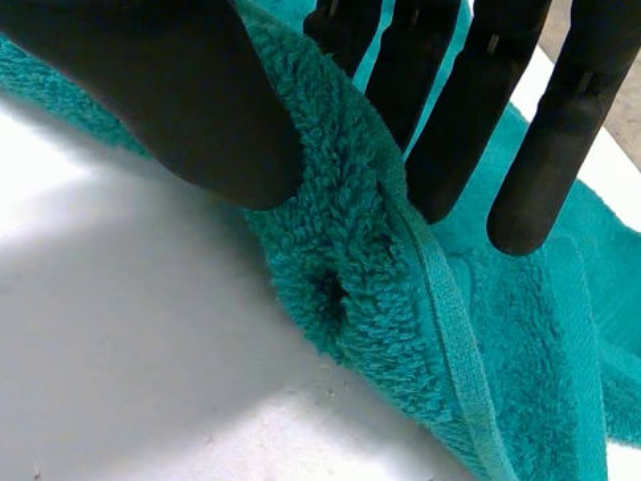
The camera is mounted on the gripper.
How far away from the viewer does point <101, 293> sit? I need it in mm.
136 millimetres
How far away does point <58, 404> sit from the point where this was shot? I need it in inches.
4.6 inches
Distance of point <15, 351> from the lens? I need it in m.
0.118 metres
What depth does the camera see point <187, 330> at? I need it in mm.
143 millimetres
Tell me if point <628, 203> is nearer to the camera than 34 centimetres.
No
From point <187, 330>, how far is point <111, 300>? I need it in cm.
2.1 centimetres
